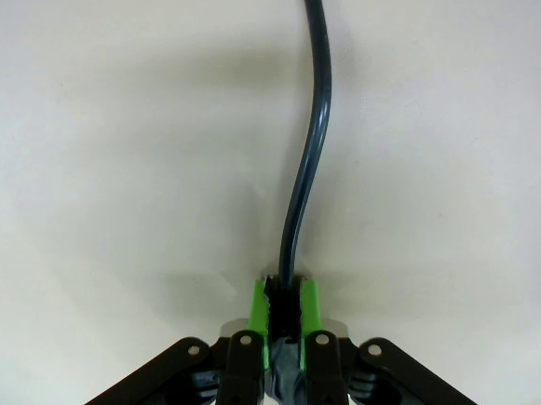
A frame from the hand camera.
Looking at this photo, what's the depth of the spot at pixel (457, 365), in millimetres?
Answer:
173
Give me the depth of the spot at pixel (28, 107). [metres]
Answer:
0.135
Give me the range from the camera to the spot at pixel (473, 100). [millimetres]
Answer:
123
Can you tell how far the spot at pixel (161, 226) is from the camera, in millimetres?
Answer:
152
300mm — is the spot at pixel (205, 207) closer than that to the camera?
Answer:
yep
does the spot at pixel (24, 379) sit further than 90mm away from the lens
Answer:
yep
